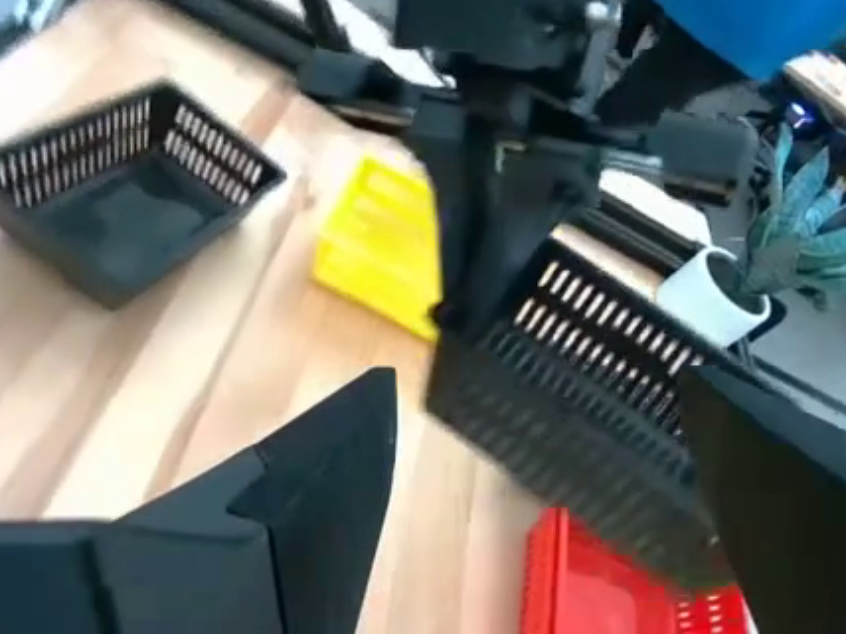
Input: When the red basket at <590, 595> is moved to the yellow basket at <376, 265>, does it go right or left in the photo?
Output: left
Input: If the black basket at <115, 190> were picked up and set down at the yellow basket at <376, 265>, which way would it have moved across the image: left or right?
Output: right
Input: Would you say the black basket at <115, 190> is narrower than 200 millimeters?
Output: yes
Input: Up or down: where is the black basket at <115, 190> in the image relative to the red basket at <590, 595>?
Output: up
Input: Within the camera frame, is the yellow basket at <376, 265> situated up or down from the red basket at <590, 595>?
Output: up
